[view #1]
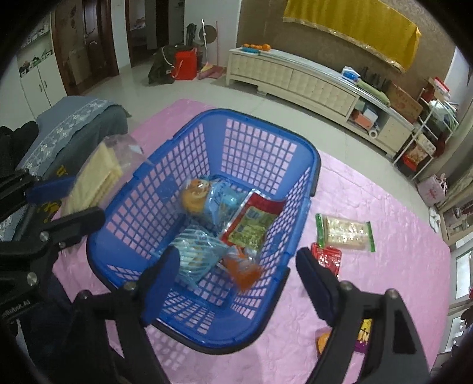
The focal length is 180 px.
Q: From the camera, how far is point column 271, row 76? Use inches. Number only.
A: 47.1
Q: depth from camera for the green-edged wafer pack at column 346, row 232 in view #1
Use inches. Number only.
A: 11.0
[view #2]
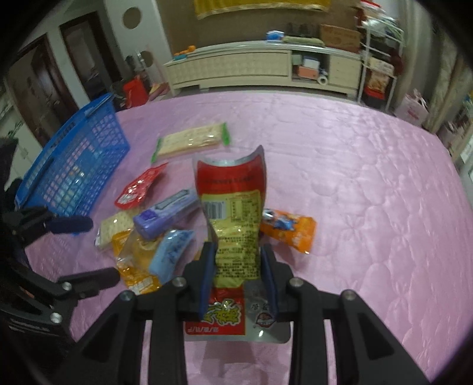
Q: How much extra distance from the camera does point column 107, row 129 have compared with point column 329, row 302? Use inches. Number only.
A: 6.7
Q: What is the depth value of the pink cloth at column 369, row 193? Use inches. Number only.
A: 7.2
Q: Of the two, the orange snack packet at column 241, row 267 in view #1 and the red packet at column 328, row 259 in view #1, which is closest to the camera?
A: orange snack packet
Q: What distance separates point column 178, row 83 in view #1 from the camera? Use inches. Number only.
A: 56.2
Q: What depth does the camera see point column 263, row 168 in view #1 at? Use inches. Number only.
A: 11.1
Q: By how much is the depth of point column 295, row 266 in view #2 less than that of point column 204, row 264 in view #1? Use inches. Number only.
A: 2.6
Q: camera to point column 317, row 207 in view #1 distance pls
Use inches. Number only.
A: 12.4
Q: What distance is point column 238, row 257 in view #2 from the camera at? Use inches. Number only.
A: 4.4
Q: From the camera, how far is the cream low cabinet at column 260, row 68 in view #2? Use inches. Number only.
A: 44.7
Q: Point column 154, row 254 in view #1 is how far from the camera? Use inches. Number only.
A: 9.1
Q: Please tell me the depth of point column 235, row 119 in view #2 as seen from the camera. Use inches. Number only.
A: 11.8
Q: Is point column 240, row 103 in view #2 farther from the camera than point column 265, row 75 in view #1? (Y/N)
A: N
